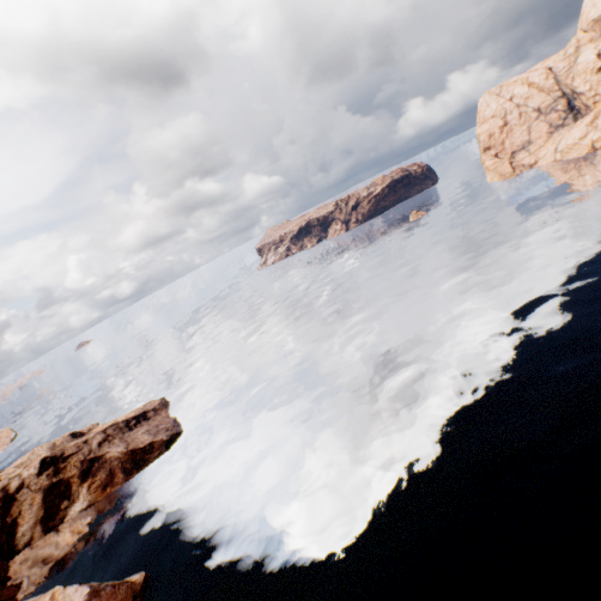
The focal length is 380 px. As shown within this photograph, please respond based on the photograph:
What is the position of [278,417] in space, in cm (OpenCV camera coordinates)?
(-353, 1767, 5905)

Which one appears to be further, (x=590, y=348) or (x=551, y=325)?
(x=551, y=325)

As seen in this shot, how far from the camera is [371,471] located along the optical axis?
4093 centimetres

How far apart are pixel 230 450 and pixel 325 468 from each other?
18209 mm

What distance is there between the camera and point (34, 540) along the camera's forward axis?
195ft

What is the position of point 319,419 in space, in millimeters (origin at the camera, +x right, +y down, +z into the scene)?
(2376, 16247, 53533)

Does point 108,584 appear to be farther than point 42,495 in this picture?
No

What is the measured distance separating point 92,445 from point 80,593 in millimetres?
37120

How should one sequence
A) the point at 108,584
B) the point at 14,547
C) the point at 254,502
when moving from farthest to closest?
the point at 14,547 → the point at 254,502 → the point at 108,584

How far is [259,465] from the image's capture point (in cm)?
5066

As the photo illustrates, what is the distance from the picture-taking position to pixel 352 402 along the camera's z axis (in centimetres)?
5341

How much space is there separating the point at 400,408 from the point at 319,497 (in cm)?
1418

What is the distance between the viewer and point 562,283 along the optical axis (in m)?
55.9

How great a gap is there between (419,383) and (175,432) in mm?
43574

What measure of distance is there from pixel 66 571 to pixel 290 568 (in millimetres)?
33986

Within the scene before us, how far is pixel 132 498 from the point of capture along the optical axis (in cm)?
5754

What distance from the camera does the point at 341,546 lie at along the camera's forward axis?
114ft

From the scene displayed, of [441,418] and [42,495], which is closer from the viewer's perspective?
[441,418]

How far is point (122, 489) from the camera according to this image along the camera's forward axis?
61.5 m

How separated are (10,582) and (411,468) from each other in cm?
5706

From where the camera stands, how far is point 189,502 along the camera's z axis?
50.4 meters

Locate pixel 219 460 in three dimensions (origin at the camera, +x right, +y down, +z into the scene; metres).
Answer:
(-11.78, 22.93, 55.85)

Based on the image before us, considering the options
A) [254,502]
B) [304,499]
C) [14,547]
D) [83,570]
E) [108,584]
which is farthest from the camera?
[14,547]
